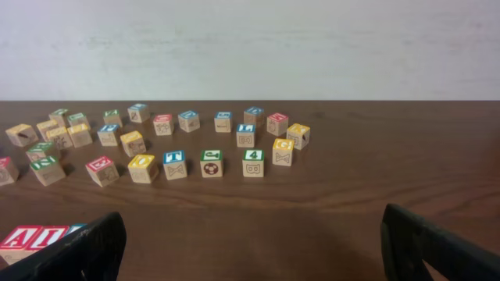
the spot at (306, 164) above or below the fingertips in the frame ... above
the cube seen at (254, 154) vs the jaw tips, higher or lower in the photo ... higher
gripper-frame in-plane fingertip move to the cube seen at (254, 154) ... 8mm to the right, then 104mm down
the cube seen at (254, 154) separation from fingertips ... 278mm
